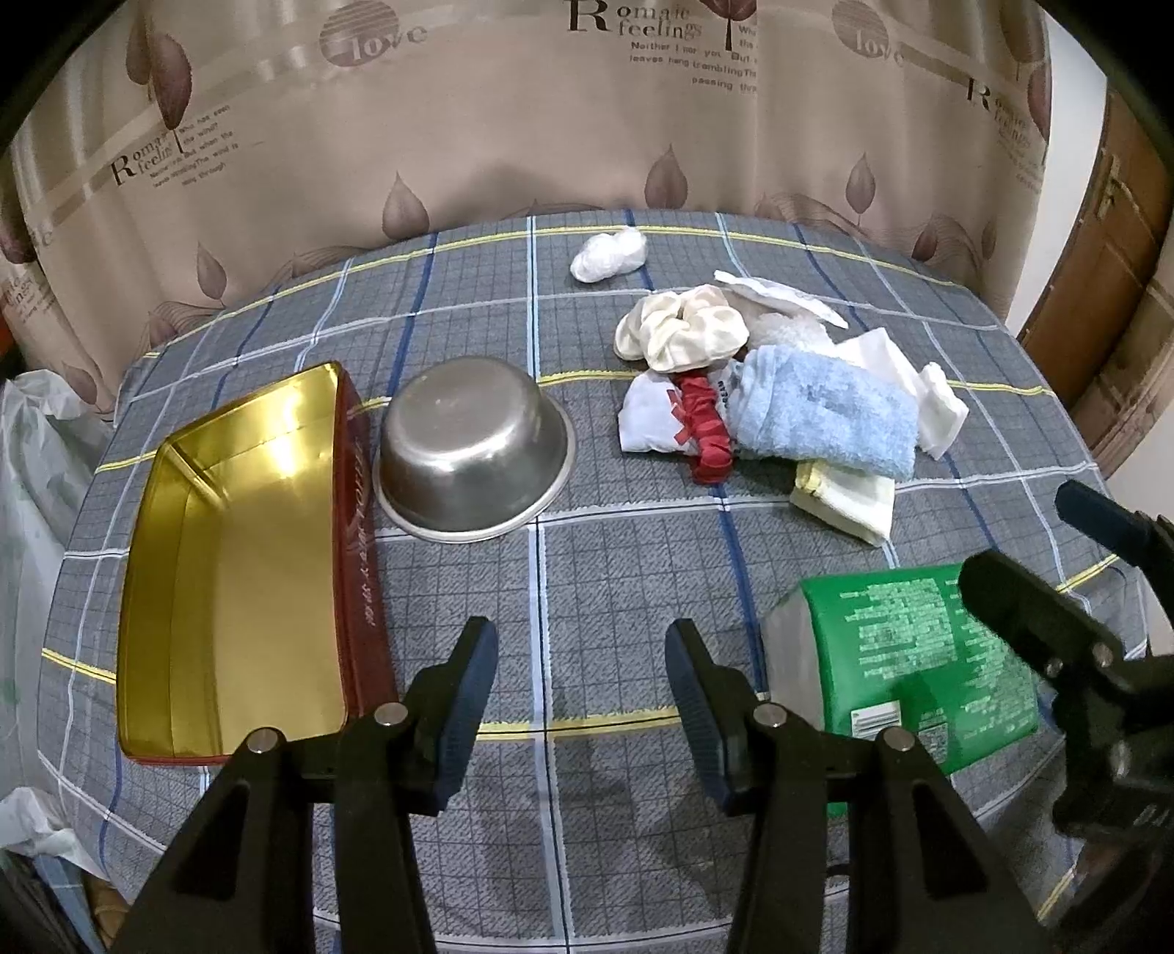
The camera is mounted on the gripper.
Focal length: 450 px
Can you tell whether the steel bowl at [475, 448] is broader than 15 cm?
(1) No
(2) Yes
1
